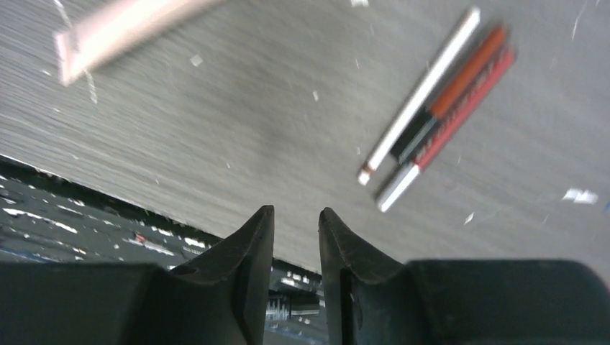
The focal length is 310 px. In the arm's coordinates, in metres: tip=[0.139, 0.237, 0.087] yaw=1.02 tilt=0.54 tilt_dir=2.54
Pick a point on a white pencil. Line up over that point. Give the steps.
White pencil: pixel (469, 23)
Where the gripper would land: (293, 164)
Offset right in the picture ≈ 0.109 m
Offset up in the picture ≈ 0.092 m
Picture right, in the arm's axes = (cos(yaw), sin(yaw)) = (cos(1.02), sin(1.02)) = (0.523, 0.852)
Picture up, in the arm's axes = (-sin(yaw), cos(yaw)) = (-0.852, 0.523)
Move = offset right × picture right + offset up × picture up = 0.109 × (0.523, 0.852) + 0.092 × (-0.852, 0.523) = (-0.021, 0.141) m
Goal = tip + move = (0.139, 0.237) + (-0.021, 0.141) = (0.118, 0.378) m
Length of the move = √((-0.021)² + 0.141²) = 0.143 m
Lined up before the move (within 0.02 m)? 0.143 ≥ 0.02, so no
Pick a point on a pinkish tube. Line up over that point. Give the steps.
Pinkish tube: pixel (130, 21)
Where the gripper would land: (293, 164)
Offset right in the picture ≈ -0.087 m
Offset up in the picture ≈ 0.091 m
Picture right, in the arm's axes = (cos(yaw), sin(yaw)) = (cos(1.02), sin(1.02)) = (0.523, 0.852)
Picture up, in the arm's axes = (-sin(yaw), cos(yaw)) = (-0.852, 0.523)
Move = offset right × picture right + offset up × picture up = -0.087 × (0.523, 0.852) + 0.091 × (-0.852, 0.523) = (-0.123, -0.027) m
Goal = tip + move = (0.139, 0.237) + (-0.123, -0.027) = (0.016, 0.210) m
Length of the move = √((-0.123)² + (-0.027)²) = 0.126 m
Lined up before the move (within 0.02 m)? 0.126 ≥ 0.02, so no
